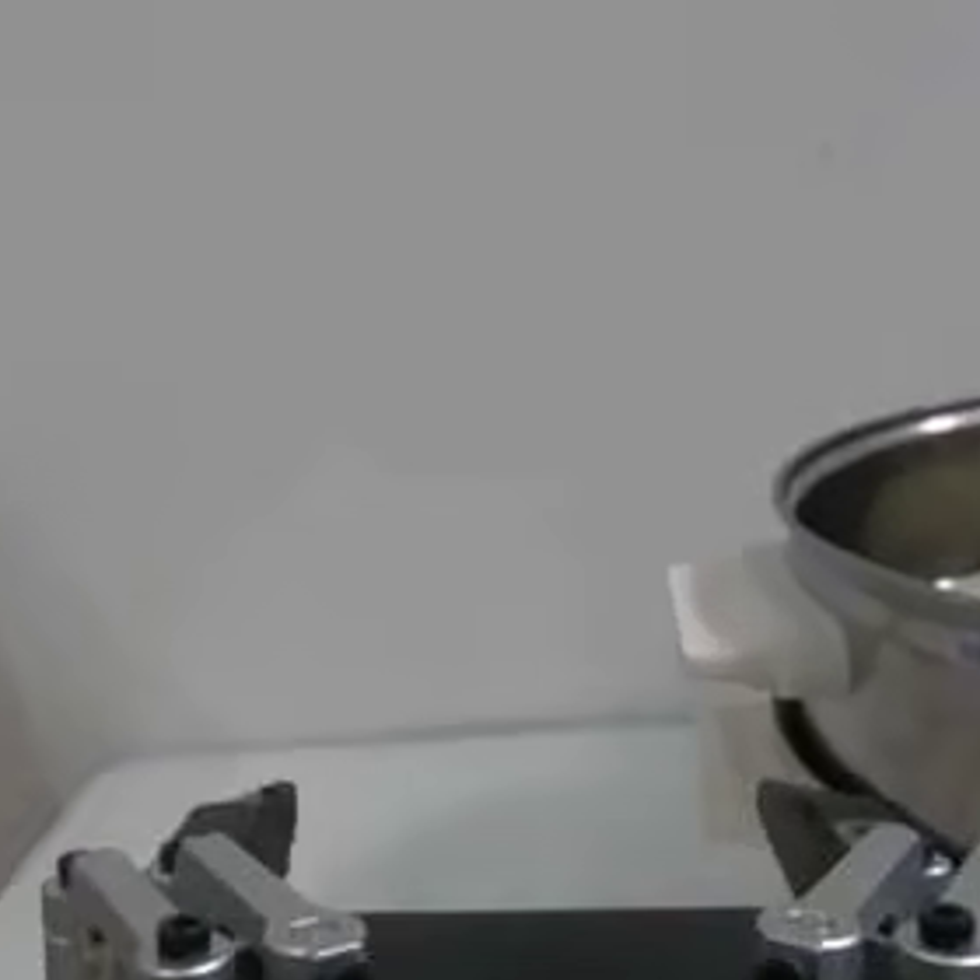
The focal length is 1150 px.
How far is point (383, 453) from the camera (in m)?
0.683
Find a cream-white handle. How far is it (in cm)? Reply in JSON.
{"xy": [757, 635], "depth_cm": 32.1}
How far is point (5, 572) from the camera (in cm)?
72.9
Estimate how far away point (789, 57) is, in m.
0.596
